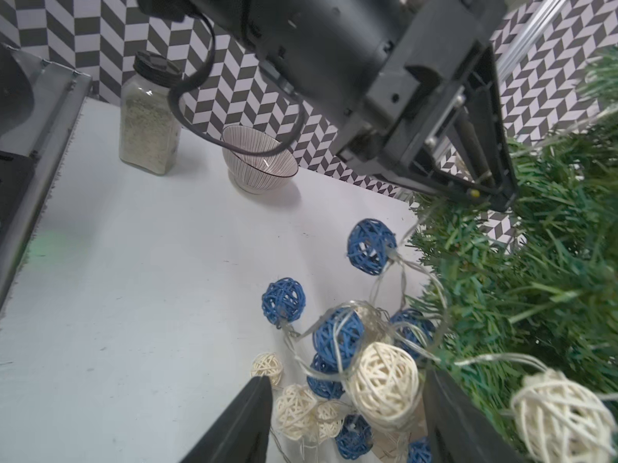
Identify whichever of the spot at [231, 292] and the spot at [34, 271] lies farther from the camera.
A: the spot at [231, 292]
B: the spot at [34, 271]
A: the spot at [231, 292]
What is the Euclidean distance between the table located at [123, 281] and the spot at [172, 45]?
A: 26 centimetres
B: 13 centimetres
C: 38 centimetres
D: 18 centimetres
C: 38 centimetres
whats closer to the camera the table located at [123, 281] or the spot at [353, 132]
A: the spot at [353, 132]
B: the table located at [123, 281]
A: the spot at [353, 132]
